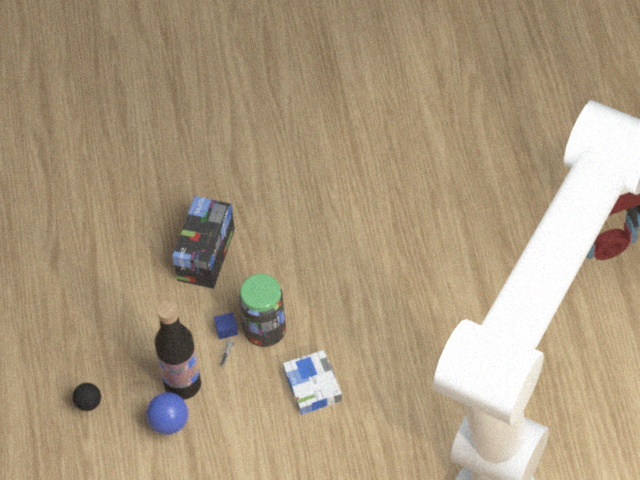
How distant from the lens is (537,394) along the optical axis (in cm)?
304.1

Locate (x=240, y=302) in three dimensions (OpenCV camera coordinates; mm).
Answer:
(-126, 99, 3032)

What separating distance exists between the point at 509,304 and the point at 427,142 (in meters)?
0.856

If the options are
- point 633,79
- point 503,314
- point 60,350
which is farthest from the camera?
point 633,79

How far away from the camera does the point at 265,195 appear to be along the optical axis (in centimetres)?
327.0

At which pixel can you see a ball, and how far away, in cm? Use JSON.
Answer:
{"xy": [86, 396], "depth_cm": 302.3}

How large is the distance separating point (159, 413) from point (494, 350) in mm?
726

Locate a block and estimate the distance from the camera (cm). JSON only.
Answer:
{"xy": [226, 325], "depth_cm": 310.2}

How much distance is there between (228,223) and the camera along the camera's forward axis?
3.178 meters

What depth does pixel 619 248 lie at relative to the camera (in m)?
2.957

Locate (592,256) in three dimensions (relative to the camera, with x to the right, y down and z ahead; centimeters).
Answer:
(41.7, 2.5, 294.0)

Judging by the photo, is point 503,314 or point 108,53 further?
point 108,53

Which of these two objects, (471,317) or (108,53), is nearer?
(471,317)

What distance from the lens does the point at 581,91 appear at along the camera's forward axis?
336.3 centimetres

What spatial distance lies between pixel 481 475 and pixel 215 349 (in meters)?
0.537

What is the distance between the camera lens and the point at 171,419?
9.778 feet

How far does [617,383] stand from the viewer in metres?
3.046

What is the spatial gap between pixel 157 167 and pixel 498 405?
1.066 meters

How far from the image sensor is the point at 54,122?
3.373 m
